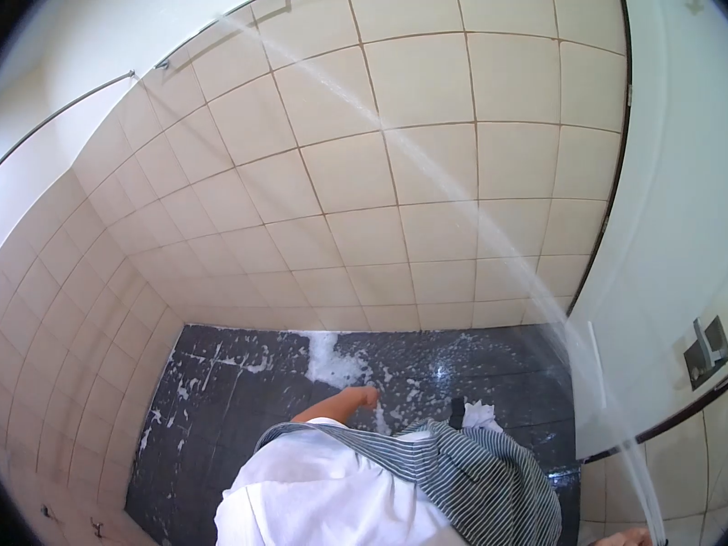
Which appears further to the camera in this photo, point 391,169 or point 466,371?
point 466,371

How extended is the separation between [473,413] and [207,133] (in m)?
1.258

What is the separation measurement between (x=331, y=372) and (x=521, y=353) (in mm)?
1144

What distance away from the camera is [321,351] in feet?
5.609

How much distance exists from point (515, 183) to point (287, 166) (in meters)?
0.852

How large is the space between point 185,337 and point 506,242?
2.690 metres

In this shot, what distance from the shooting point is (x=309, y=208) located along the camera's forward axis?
1.118 m

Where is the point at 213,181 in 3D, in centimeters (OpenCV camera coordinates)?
(-69.4, -41.6, 110.6)

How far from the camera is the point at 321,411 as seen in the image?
432 mm

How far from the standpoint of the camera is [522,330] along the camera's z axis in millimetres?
1497

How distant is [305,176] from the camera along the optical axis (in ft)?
3.335

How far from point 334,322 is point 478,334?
89.7cm

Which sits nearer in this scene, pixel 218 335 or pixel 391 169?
pixel 391 169

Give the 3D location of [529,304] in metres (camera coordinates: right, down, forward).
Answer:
(0.917, 0.176, 1.366)

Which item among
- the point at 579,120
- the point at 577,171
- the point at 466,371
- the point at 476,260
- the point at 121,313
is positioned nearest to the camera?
the point at 579,120

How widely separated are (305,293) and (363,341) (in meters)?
0.468

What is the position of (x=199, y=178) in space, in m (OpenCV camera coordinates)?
(-0.774, -0.440, 1.096)

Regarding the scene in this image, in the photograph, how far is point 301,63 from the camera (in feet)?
2.261

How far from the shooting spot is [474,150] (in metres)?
0.830

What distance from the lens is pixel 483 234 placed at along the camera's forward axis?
1082 millimetres

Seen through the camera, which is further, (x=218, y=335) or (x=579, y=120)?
(x=218, y=335)

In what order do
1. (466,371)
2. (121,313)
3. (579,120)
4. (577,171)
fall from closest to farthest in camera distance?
(579,120) → (577,171) → (466,371) → (121,313)

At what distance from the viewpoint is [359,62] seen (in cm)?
67.4
